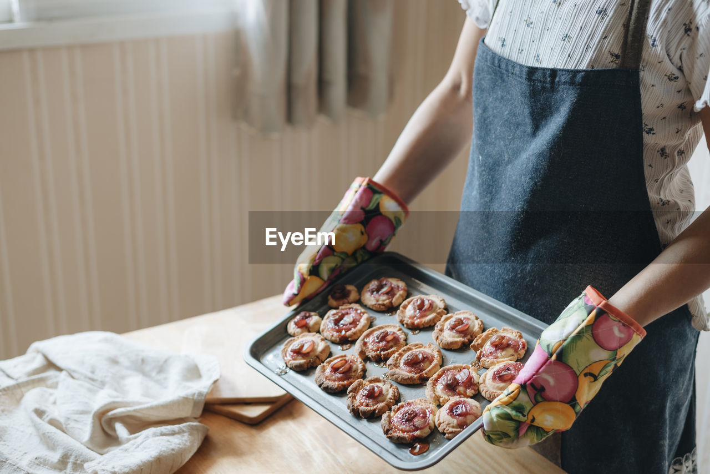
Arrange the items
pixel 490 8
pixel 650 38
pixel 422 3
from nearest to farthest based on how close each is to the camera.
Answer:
pixel 650 38, pixel 490 8, pixel 422 3

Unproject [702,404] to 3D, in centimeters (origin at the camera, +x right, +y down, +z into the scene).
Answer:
(78, 38, 154)

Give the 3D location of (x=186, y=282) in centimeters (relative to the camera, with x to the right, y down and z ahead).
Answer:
(-53, 14, 212)

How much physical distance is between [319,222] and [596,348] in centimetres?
166

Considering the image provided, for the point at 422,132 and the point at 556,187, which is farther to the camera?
the point at 422,132

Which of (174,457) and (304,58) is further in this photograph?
(304,58)

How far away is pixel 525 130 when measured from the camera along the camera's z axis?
39.1 inches

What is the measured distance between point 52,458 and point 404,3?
72.2 inches

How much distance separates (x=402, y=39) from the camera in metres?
2.30

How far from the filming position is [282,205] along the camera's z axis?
2234mm

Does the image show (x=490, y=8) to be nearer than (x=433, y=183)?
Yes

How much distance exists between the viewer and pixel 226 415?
101 centimetres

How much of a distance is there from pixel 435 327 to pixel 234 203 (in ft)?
4.13

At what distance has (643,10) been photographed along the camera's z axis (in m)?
0.85

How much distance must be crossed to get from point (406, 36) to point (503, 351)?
1.62m

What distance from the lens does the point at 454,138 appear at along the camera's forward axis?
1.20 m

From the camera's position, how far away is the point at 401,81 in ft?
7.68

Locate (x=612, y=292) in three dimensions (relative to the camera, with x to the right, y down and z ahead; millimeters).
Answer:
(360, 77, 952)

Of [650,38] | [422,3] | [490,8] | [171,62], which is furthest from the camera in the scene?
[422,3]

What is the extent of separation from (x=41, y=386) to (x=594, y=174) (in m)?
0.85

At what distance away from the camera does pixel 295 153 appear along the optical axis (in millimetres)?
2188

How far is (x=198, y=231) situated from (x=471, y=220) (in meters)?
1.18

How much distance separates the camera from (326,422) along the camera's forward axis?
3.24 ft
